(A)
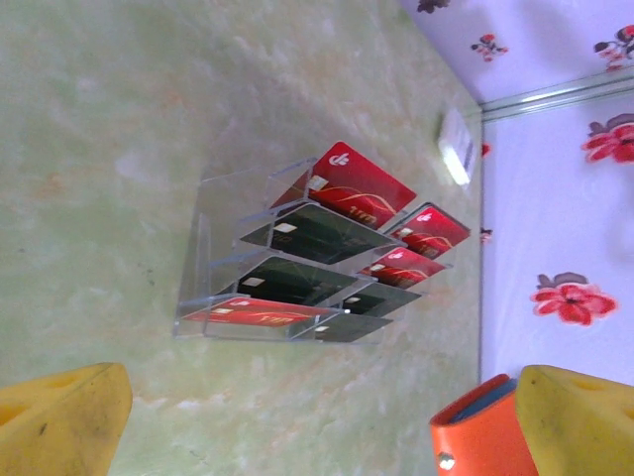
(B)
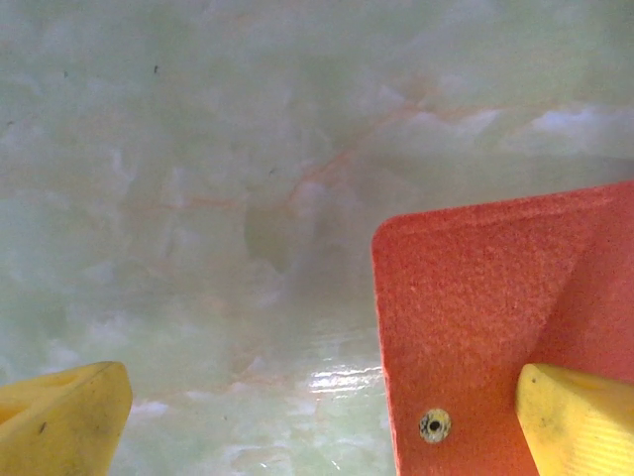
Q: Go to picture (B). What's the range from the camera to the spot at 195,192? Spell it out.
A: eleven centimetres
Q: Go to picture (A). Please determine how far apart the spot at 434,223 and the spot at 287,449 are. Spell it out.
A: twenty-one centimetres
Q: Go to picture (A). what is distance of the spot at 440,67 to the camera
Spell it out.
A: fifty-nine centimetres
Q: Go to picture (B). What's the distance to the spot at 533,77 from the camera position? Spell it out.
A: ten centimetres
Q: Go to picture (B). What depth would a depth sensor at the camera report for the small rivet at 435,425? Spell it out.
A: ten centimetres
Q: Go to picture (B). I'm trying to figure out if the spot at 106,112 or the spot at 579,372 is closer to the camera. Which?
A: the spot at 579,372
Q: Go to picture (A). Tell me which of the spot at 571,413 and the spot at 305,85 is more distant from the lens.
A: the spot at 305,85
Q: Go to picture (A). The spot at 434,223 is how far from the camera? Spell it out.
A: twenty-nine centimetres
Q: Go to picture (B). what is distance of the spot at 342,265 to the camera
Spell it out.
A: eleven centimetres
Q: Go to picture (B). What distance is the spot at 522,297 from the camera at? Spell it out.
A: nine centimetres
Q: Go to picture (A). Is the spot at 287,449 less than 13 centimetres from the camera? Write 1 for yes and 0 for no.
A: 0
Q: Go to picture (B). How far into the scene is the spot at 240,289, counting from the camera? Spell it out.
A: twelve centimetres
